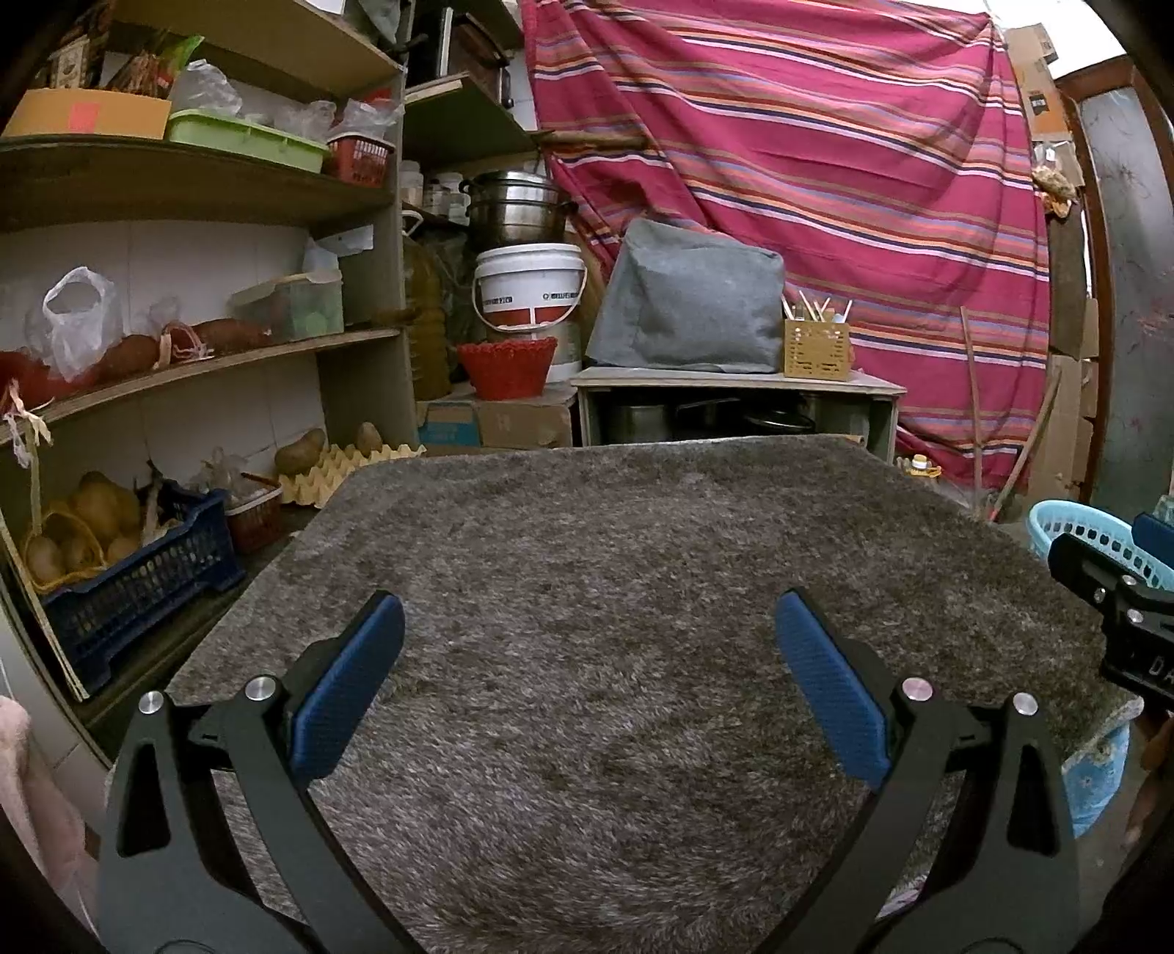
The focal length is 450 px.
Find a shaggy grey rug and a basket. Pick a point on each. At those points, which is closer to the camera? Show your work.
Shaggy grey rug: pixel (588, 756), depth ≈ 18.5 cm
Basket: pixel (503, 369), depth ≈ 95.8 cm
Compare the depths: 18.5 < 95.8
Answer: shaggy grey rug
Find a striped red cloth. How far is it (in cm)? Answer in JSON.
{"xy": [858, 140], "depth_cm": 92.6}
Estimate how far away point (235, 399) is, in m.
0.689
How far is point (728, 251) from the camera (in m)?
0.940
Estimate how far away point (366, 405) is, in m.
0.939
